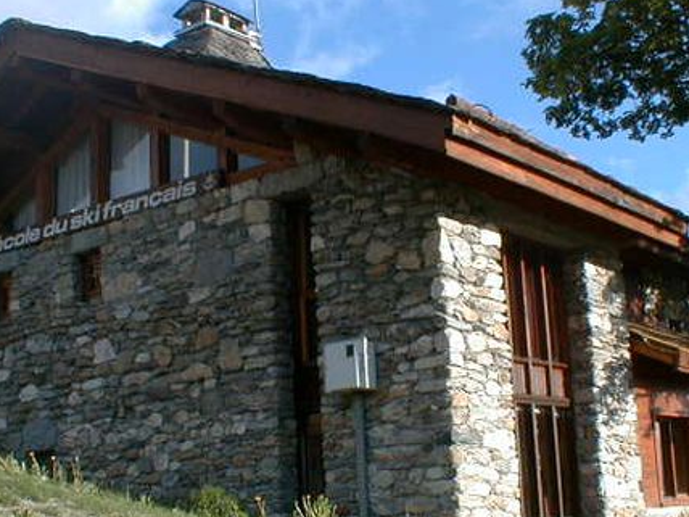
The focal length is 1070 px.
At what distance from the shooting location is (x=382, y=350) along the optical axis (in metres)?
10.2

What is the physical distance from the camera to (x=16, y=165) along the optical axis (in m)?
15.0

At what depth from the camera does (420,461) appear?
31.9ft

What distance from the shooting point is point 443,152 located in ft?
30.3

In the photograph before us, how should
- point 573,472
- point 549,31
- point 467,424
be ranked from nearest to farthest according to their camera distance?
point 467,424, point 573,472, point 549,31

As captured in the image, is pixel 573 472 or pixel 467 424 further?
pixel 573 472

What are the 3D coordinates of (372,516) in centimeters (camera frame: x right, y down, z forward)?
(26, 240, 996)

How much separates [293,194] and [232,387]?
214 centimetres

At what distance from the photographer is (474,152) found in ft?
31.2

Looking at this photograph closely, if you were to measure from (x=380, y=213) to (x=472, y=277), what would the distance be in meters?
1.09

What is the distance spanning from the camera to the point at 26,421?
1360 cm

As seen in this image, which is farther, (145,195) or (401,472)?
(145,195)

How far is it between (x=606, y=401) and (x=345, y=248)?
3654mm

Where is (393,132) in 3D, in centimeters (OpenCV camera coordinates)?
(44, -112, 954)

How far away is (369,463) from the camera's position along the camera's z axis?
10.1m

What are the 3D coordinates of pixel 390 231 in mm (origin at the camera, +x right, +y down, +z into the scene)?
(444, -264, 10347)

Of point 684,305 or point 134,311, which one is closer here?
point 134,311

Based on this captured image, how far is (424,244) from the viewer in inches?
397

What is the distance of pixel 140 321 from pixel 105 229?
1.43 meters

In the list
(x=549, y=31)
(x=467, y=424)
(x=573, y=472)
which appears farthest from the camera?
(x=549, y=31)

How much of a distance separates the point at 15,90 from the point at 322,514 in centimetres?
762

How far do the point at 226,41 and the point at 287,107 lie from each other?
7.27 metres

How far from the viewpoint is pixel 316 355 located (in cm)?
1133
